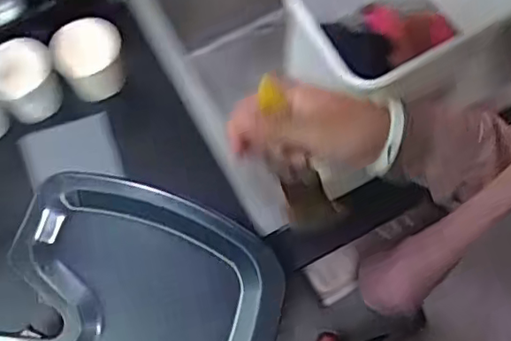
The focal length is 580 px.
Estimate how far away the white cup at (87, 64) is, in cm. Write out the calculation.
Edge pixels: (87, 17), (87, 101)
Actual span ≈ 10.0 cm
Span in the image = 101 - 17 = 84 px
Distance from the camera = focal length · actual span / span in the image = 580 · 10.0 / 84 = 69.0 cm
